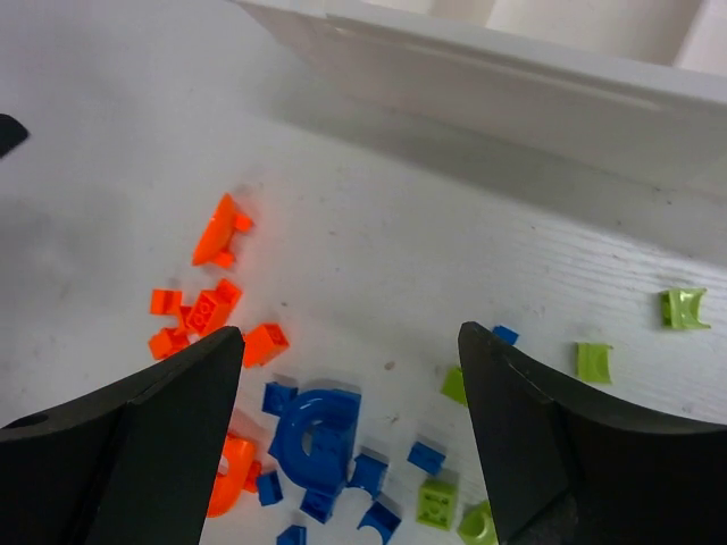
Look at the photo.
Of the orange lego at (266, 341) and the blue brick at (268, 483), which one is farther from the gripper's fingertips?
The blue brick.
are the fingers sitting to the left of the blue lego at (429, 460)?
Yes.
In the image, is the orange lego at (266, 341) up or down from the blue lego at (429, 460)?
Up.
